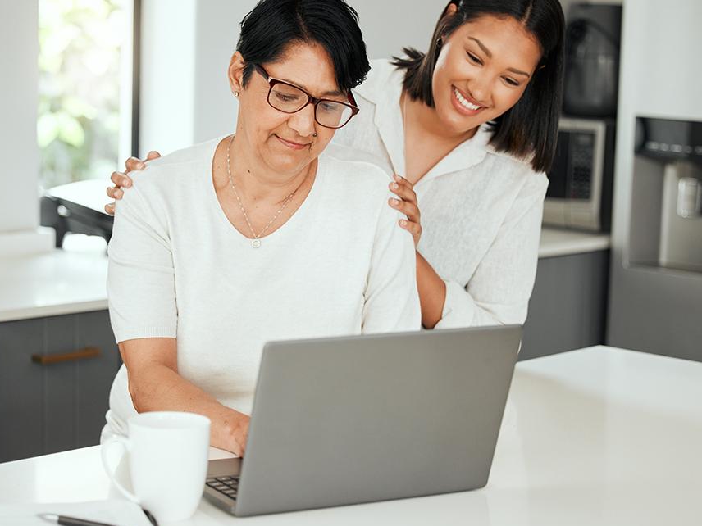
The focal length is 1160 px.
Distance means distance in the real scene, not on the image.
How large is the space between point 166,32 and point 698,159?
1.76 m

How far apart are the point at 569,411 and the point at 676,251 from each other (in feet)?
6.93

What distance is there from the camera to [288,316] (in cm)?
173

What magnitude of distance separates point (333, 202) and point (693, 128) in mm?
2221

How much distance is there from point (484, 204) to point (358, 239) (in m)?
0.48

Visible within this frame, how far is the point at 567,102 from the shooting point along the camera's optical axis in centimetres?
404

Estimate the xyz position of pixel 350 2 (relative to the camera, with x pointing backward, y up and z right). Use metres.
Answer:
(-3.76, 0.85, 0.00)

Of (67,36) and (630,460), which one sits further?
(67,36)

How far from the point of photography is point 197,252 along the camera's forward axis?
170 cm

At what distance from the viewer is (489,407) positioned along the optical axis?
1.43 metres

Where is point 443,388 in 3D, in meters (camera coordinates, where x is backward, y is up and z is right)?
(-1.38, -0.15, 0.11)

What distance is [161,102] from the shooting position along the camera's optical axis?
150 inches

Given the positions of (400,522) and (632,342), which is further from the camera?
(632,342)

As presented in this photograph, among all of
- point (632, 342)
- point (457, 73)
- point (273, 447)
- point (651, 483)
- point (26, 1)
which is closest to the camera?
point (273, 447)

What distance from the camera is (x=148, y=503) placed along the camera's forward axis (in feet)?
4.25

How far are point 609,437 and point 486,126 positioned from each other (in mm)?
687

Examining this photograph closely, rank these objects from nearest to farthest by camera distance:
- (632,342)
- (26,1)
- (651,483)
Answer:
(651,483)
(26,1)
(632,342)

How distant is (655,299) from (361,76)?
243cm

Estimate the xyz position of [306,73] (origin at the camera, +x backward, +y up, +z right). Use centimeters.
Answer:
(-158, 26, -6)

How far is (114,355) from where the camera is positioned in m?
2.82

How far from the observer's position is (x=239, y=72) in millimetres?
1651

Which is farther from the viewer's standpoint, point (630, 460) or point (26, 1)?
point (26, 1)

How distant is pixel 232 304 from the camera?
5.62ft
